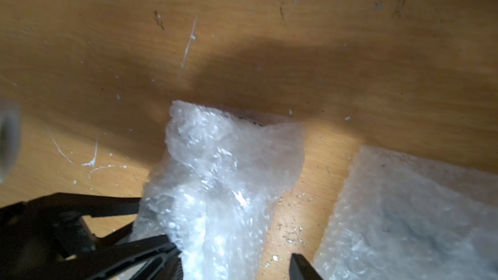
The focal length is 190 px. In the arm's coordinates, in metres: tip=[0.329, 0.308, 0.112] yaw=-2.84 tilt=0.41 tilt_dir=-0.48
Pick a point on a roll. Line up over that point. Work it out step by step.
Roll: pixel (414, 225)
Where the gripper would land: (244, 236)
Offset right in the picture ≈ 0.081 m
Offset up in the picture ≈ 0.023 m
Picture right, in the arm's axes = (cos(yaw), sin(yaw)) = (cos(-2.84), sin(-2.84)) = (-0.955, -0.297)
Picture up, in the arm's axes = (-sin(yaw), cos(yaw)) = (0.297, -0.955)
Move = offset right × picture right + offset up × picture up = 0.081 × (-0.955, -0.297) + 0.023 × (0.297, -0.955) = (-0.071, -0.046) m
Target = tip + move = (0.329, 0.308) + (-0.071, -0.046) = (0.258, 0.262) m
Length of the move = √((-0.071)² + (-0.046)²) = 0.085 m
Lined up before the move (within 0.02 m)? 0.085 ≥ 0.02, so no
